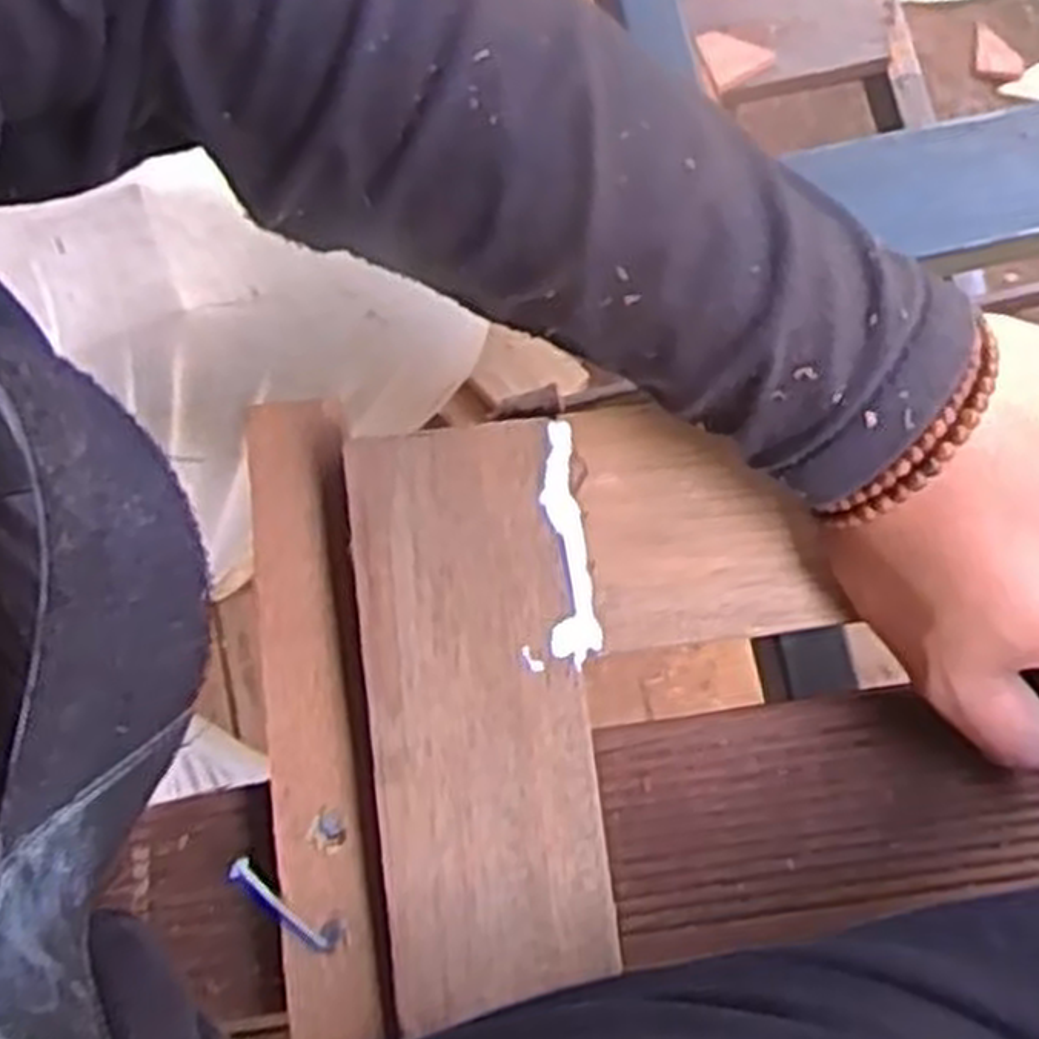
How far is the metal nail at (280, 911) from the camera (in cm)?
34.0
